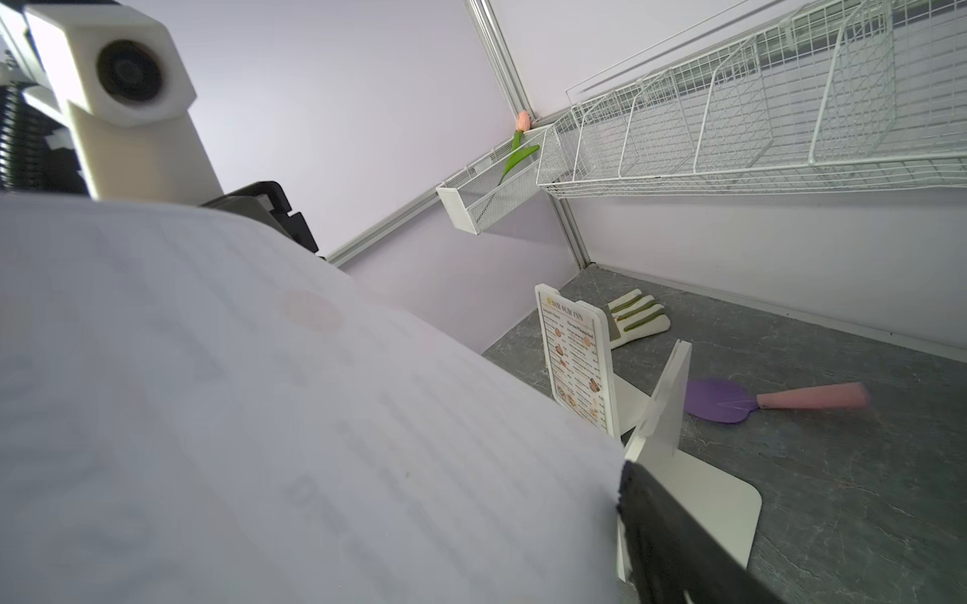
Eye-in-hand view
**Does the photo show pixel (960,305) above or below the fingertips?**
above

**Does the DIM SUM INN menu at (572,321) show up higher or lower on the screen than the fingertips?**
higher

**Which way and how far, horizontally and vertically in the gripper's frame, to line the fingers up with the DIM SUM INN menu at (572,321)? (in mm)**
right: 119, down: 160

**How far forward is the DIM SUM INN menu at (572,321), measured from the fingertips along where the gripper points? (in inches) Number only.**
13.9

